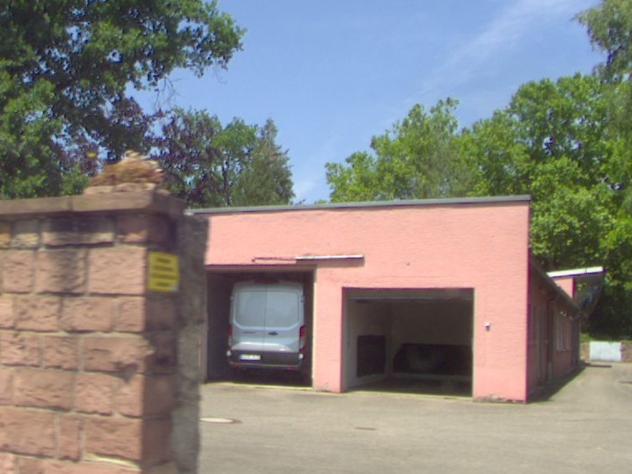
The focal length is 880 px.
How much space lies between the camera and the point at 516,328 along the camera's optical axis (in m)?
19.3

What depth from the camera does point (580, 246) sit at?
79.8 meters

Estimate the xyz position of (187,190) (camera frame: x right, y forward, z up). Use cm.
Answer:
(-863, 5949, 303)

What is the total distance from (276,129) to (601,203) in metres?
36.9

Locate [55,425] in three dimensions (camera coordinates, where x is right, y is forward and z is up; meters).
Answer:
(-1.42, 4.66, -1.00)

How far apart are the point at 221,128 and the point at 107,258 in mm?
58739

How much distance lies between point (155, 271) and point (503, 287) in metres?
15.5

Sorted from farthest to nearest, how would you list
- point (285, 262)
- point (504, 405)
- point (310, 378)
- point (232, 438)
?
point (310, 378) > point (285, 262) > point (504, 405) > point (232, 438)

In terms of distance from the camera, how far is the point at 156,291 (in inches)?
184

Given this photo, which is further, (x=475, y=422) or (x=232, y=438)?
(x=475, y=422)

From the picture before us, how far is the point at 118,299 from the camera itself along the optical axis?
183 inches

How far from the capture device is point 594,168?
84168mm

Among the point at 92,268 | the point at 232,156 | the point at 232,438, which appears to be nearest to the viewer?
the point at 92,268

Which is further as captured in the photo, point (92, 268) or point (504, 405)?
point (504, 405)

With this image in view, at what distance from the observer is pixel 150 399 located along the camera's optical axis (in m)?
4.61

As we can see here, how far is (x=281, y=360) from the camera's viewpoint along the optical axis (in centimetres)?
2149

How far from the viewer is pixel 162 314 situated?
15.6 ft

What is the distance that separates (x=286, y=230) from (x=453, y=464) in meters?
11.5

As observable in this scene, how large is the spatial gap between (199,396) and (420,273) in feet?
49.0

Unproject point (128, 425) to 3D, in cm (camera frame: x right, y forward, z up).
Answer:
(-97, 452, -95)

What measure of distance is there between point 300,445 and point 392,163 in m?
70.4

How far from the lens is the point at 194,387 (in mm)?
5204

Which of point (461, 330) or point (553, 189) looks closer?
point (461, 330)
